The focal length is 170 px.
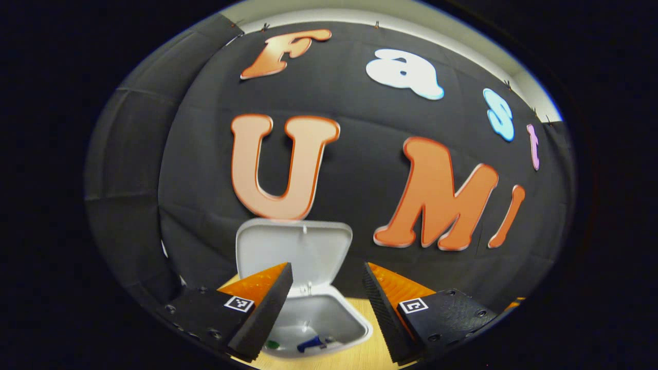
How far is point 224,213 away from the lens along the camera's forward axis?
17.80 inches

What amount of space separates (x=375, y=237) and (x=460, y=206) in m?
0.279

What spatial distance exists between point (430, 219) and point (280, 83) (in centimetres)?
61.9

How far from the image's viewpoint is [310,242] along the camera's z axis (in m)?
0.290

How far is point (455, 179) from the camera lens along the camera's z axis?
14.22 inches

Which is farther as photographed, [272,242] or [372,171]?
[372,171]

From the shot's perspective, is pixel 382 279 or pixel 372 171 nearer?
pixel 382 279

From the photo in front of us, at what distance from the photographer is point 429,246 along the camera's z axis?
16.04 inches

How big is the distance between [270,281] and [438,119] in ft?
1.710

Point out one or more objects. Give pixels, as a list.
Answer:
- pop can [310,343]

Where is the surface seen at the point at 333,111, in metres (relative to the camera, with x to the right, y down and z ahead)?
(0.008, -0.221, 0.378)

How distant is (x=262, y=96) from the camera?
1.283 ft

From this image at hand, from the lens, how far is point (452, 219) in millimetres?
379

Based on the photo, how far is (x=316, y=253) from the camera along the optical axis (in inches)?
11.96

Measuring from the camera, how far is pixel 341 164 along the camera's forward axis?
395 mm

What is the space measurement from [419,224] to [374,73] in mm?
504

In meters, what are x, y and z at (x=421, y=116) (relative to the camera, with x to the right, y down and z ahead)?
(0.247, -0.218, 0.355)

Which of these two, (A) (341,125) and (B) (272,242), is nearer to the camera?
(B) (272,242)
